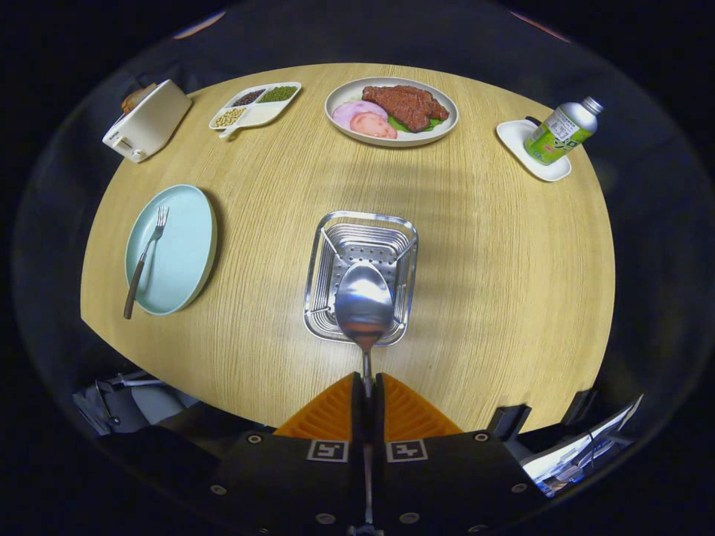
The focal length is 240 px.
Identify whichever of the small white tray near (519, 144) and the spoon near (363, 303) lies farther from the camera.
small white tray
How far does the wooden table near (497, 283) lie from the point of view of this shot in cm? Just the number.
26.1
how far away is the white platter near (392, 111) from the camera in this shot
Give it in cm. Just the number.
28.4
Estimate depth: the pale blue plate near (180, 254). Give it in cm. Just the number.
28.9
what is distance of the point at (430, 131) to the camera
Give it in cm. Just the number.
29.1
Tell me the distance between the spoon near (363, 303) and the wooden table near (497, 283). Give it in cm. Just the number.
19.5
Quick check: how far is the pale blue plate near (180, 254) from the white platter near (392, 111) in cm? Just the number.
38.8
